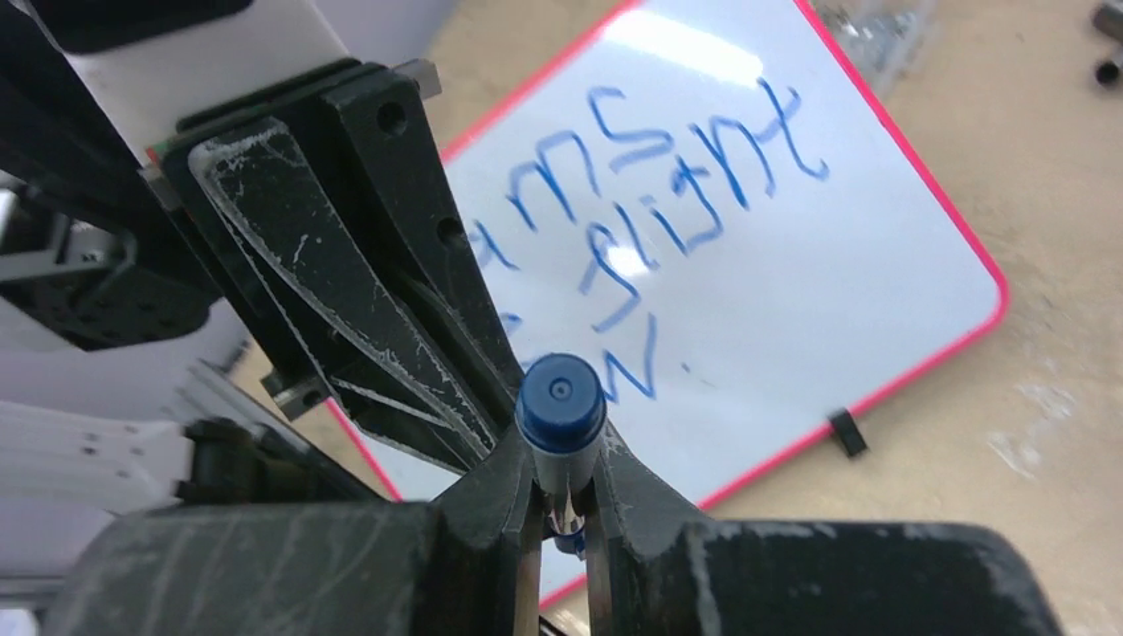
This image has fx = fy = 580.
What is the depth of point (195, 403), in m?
0.70
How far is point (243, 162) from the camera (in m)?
0.12
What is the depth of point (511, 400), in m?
0.15
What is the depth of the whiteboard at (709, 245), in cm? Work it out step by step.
Physical size ≈ 28.3 cm
Edge pixels: (569, 51), (830, 412)
Size in pixels = sqrt((830 - 569)^2 + (412 - 51)^2) = 445 px
Distance from the camera = focal length * physical size / size in pixels = 580 * 28.3 / 445 = 36.9 cm
